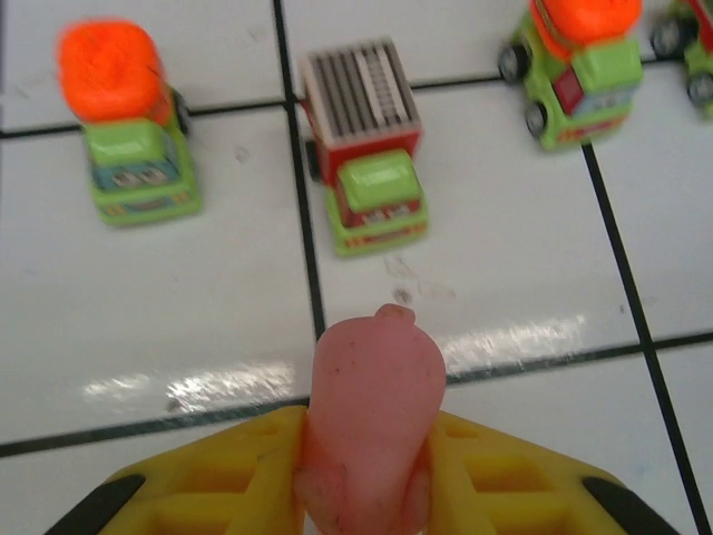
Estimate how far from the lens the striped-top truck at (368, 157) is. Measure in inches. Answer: 4.6 in
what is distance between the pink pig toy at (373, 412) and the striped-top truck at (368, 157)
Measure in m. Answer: 0.070 m
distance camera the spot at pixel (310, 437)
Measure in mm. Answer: 80 mm
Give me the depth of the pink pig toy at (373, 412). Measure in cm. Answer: 7.2 cm
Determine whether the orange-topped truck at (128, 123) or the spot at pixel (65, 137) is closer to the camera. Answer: the orange-topped truck at (128, 123)
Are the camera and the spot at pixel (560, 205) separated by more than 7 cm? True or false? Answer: true
